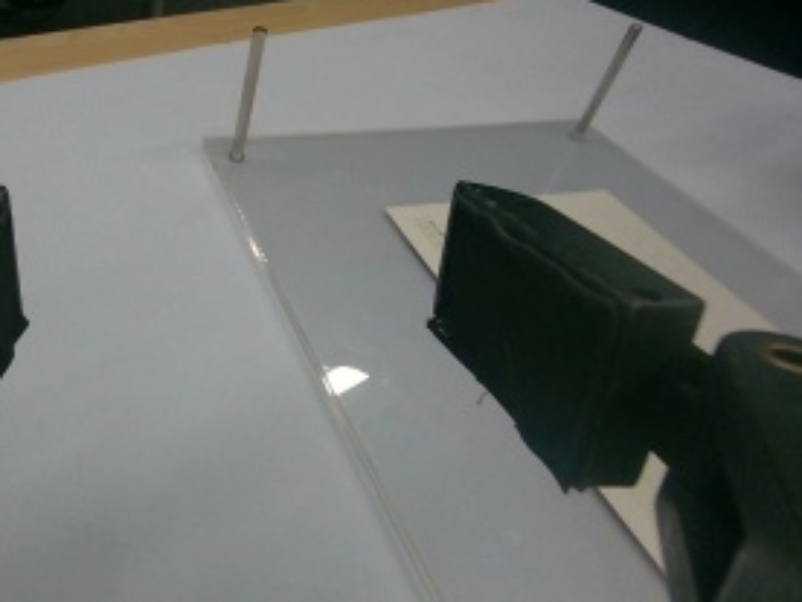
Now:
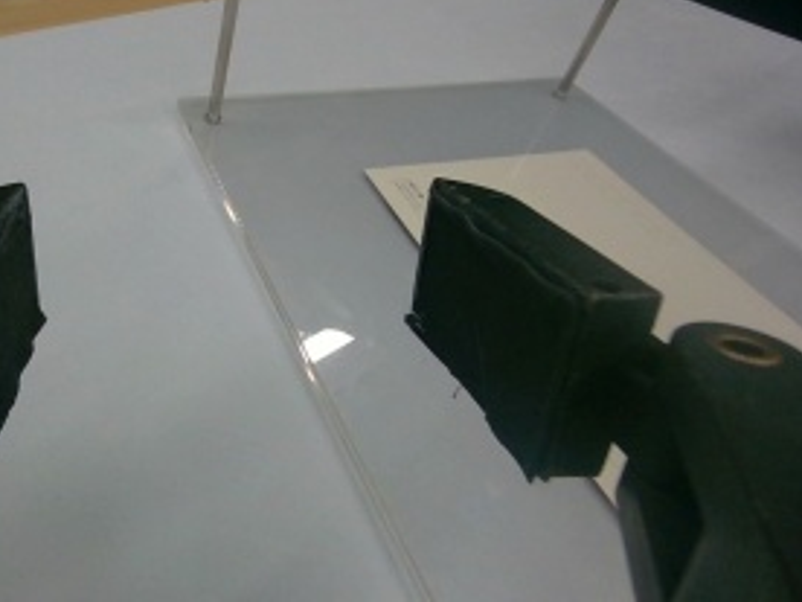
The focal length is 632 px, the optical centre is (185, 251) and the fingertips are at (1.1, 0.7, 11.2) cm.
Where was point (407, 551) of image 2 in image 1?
[434, 588]
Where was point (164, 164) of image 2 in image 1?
[189, 201]
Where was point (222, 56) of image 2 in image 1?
[246, 98]
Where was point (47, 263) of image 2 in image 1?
[51, 280]
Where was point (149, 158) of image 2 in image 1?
[174, 195]
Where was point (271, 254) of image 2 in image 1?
[295, 291]
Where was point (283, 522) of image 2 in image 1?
[307, 553]
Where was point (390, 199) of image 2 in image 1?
[411, 236]
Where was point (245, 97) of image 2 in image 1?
[268, 136]
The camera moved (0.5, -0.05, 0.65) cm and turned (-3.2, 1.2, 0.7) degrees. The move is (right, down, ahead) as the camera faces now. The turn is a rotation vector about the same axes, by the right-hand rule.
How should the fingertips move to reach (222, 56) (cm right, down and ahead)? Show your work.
Same point in image 1: (246, 98)
Lens distortion: small
Corrected for the turn = (246, 98) rotated by (3.2, -1.2, -0.7) degrees = (231, 60)
Parallax in x = 231 - 222 = 9 px, too small to triangulate
Depth ≈ 28.9 cm
Right of the camera = (x - centre x) · depth / focal length = (222 - 185) · 28.9 / 632 = 1.7 cm
Down from the camera = (y - centre y) · depth / focal length = (56 - 251) · 28.9 / 632 = -8.9 cm
From the fingertips = (right, down, depth) - fingertips = (1.7, -8.9, 28.9) - (1.1, 0.7, 11.2) = (0.6, -9.6, 17.7) cm
If I closed now, would that point be between the fingertips? no
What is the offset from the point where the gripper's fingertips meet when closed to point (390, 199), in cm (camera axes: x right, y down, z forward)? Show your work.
Same point in image 1: (411, 236)
Lens distortion: small
Corrected for the turn = (411, 236) rotated by (3.2, -1.2, -0.7) degrees = (396, 198)
Parallax in x = 396 - 390 = 6 px, too small to triangulate
Depth ≈ 27.6 cm
Right of the camera = (x - centre x) · depth / focal length = (390 - 185) · 27.6 / 632 = 9.0 cm
Down from the camera = (y - centre y) · depth / focal length = (199 - 251) · 27.6 / 632 = -2.3 cm
From the fingertips = (right, down, depth) - fingertips = (9.0, -2.3, 27.6) - (1.1, 0.7, 11.2) = (7.9, -3.0, 16.4) cm
If I closed now, would that point be between the fingertips? no
